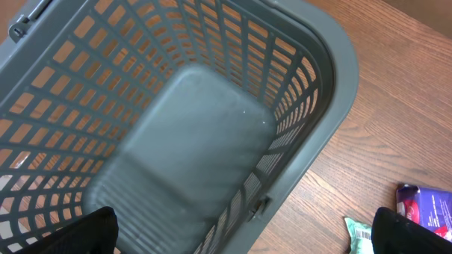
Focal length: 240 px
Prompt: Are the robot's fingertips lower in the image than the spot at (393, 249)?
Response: no

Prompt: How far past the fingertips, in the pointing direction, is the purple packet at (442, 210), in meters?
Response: 0.219

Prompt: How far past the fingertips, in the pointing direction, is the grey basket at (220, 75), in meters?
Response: 0.401

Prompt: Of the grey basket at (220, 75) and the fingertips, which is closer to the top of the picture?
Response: the grey basket at (220, 75)

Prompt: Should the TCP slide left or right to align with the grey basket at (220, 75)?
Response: left

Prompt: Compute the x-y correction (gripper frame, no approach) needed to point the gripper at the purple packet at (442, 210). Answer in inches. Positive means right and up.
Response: +12.6, -7.9

